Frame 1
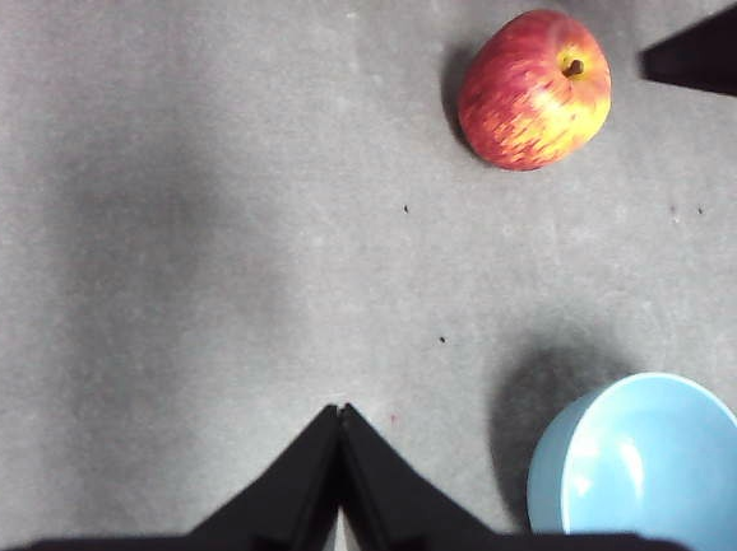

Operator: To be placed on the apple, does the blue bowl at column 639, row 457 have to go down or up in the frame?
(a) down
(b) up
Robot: (b) up
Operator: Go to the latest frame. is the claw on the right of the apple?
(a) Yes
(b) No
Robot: (b) No
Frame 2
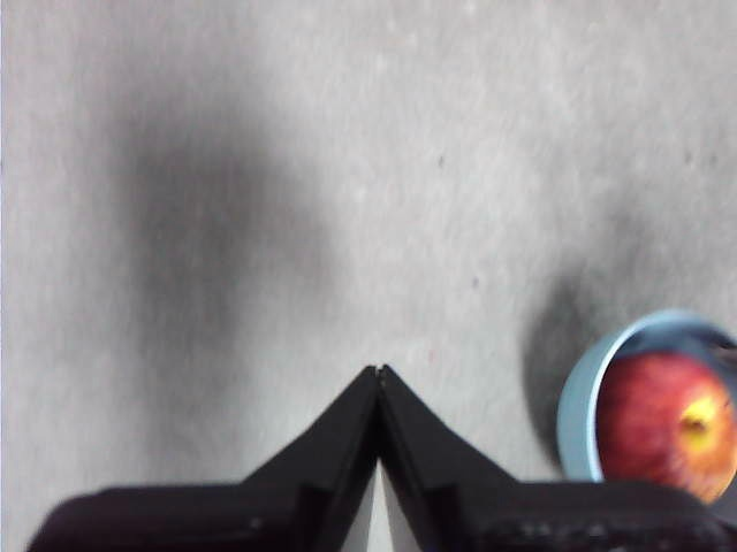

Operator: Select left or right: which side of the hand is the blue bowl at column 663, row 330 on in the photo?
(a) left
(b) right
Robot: (b) right
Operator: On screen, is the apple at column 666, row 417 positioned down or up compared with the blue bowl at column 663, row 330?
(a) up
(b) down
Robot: (b) down
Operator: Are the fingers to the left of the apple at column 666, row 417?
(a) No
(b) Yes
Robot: (b) Yes
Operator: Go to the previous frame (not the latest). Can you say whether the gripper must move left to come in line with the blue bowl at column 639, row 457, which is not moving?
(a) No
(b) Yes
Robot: (a) No
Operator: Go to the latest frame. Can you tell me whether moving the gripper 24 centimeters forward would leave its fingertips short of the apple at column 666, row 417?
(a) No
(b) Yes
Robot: (a) No
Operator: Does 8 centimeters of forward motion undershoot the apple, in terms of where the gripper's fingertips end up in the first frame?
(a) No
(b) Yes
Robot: (b) Yes
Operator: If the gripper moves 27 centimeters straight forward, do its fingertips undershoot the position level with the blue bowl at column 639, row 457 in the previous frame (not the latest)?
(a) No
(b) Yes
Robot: (a) No
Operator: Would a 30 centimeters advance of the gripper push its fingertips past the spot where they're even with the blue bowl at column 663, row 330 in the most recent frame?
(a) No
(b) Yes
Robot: (b) Yes
